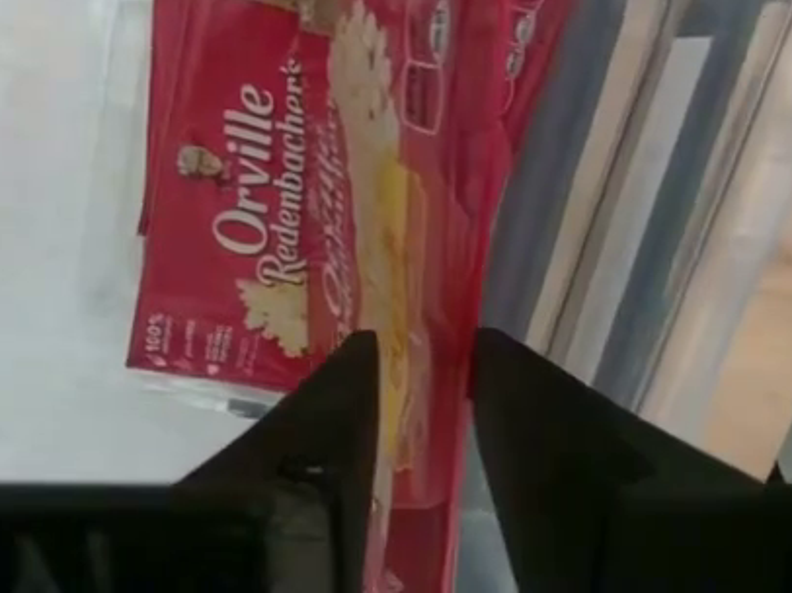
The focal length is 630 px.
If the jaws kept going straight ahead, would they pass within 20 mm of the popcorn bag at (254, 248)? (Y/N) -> N
